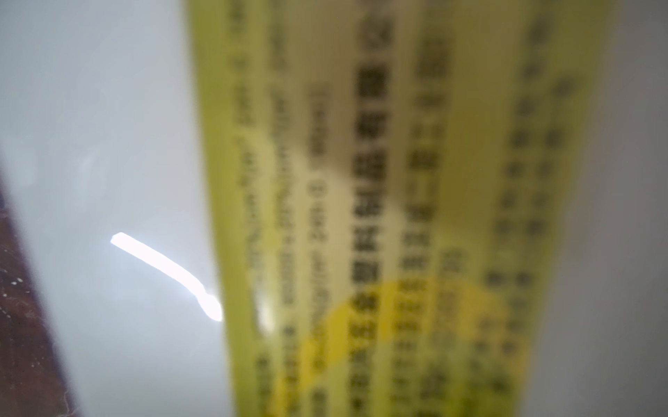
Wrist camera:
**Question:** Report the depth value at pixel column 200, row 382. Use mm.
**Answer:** 49

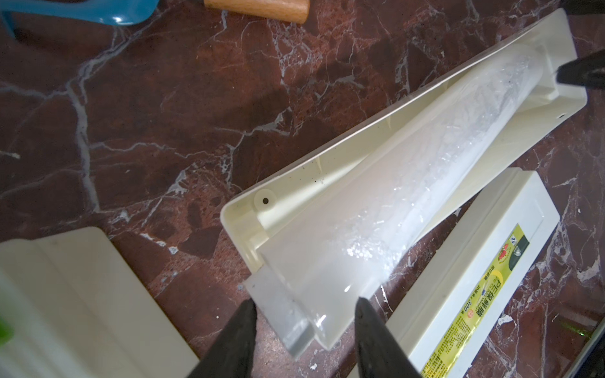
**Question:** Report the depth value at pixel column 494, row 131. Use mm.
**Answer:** 156

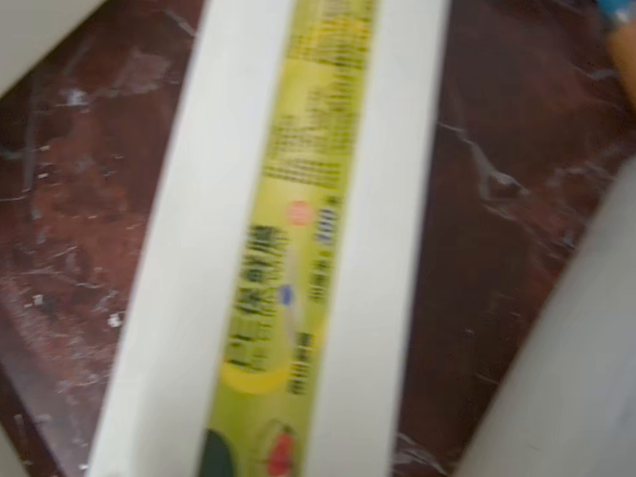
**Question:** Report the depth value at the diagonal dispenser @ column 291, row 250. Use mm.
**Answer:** 141

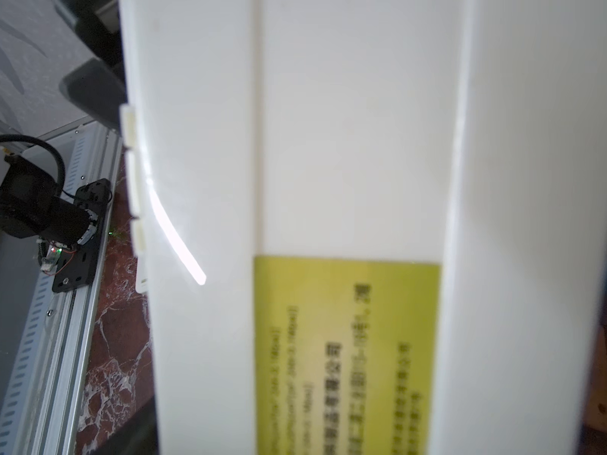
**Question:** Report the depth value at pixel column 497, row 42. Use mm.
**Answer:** 43

